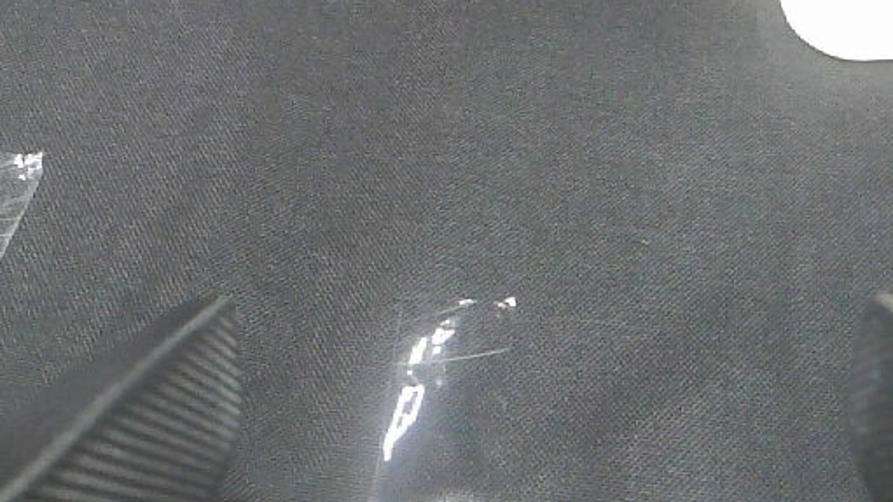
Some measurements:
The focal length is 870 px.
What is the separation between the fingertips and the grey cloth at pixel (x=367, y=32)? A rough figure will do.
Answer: About 13 in.
